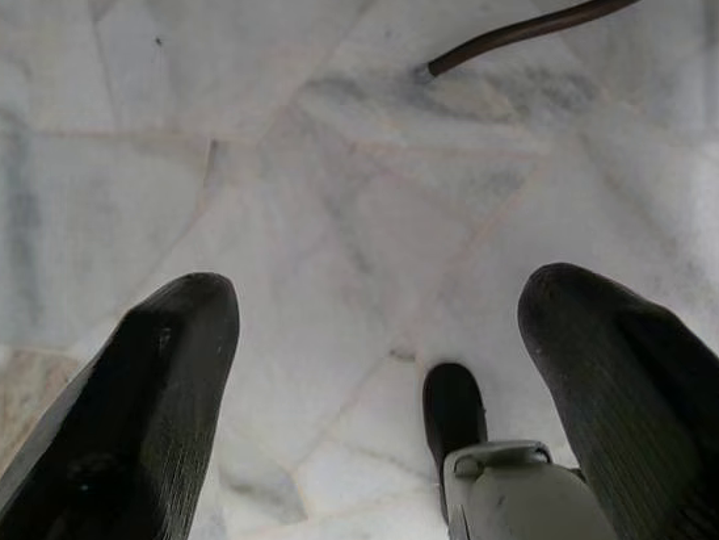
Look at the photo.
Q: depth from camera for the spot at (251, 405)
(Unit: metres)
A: roughly 0.689 metres
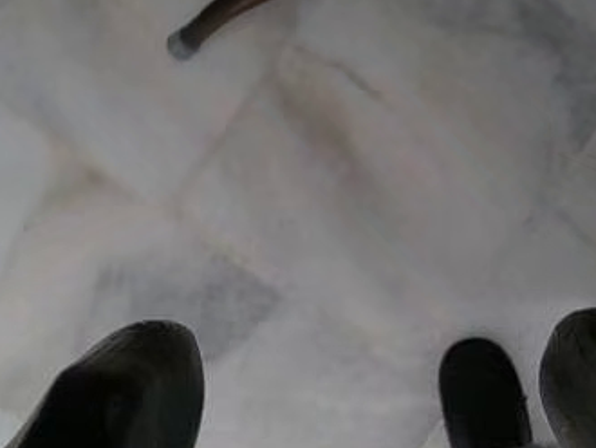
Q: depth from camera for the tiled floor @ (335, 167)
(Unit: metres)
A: roughly 0.690 metres
